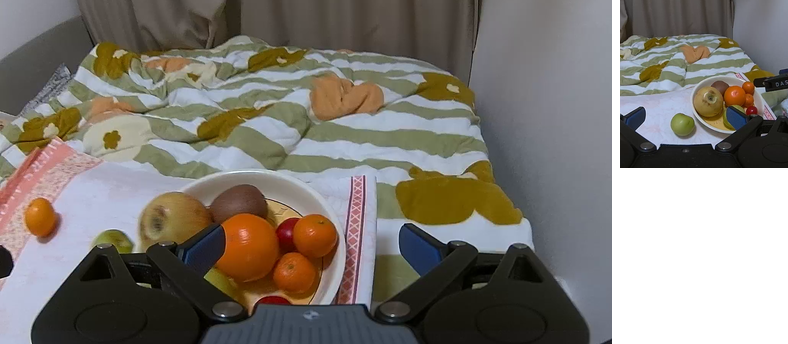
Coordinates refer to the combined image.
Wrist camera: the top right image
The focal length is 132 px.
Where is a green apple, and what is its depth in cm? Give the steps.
Pixel: (682, 124)
Endpoints: (670, 120), (693, 129)
Apparent span = sqrt((693 - 670)^2 + (129 - 120)^2) = 25 px
Actual span: about 5.3 cm
Distance from the camera = focal length * actual span / apparent span = 132 * 5.3 / 25 = 28.0 cm
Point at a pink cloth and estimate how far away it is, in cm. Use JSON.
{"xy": [654, 107], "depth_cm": 36.1}
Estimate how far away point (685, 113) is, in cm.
34.0
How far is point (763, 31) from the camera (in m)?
0.848
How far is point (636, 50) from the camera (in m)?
1.046
